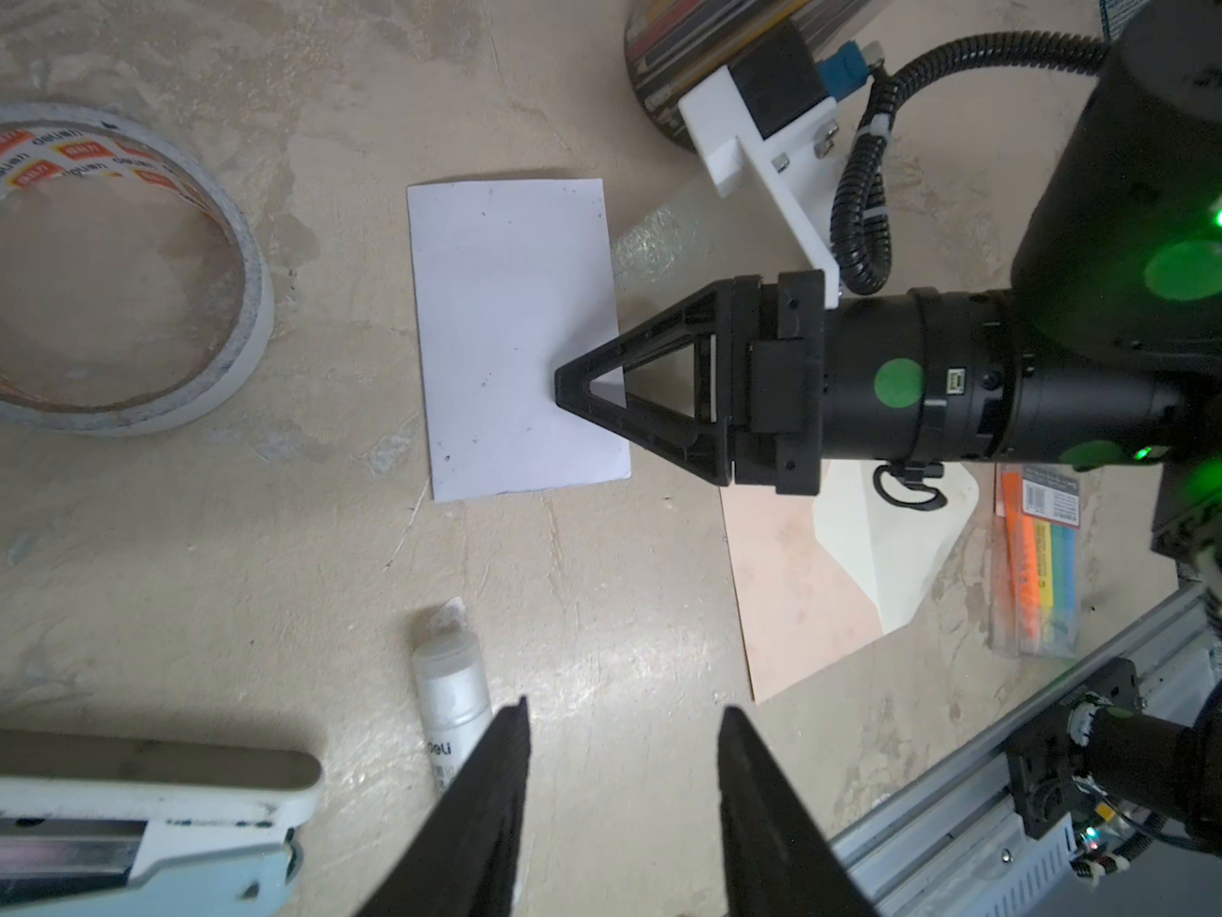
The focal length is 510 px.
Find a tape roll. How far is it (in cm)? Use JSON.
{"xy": [56, 141], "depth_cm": 15.5}
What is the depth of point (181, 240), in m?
0.18
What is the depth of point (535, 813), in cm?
22.5
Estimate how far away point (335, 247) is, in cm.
20.4
